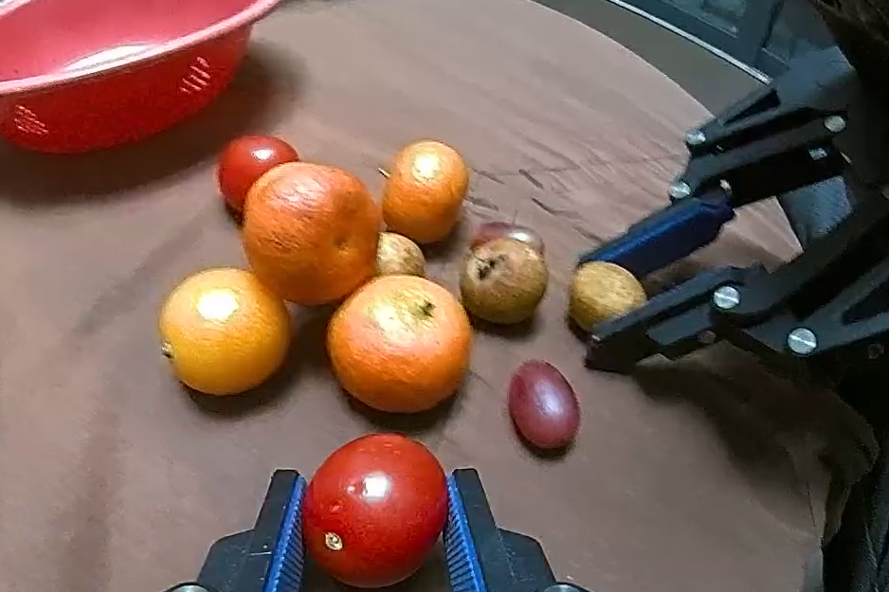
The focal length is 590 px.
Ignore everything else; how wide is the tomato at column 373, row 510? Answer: 2.8 cm
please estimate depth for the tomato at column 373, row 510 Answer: 10.6 cm
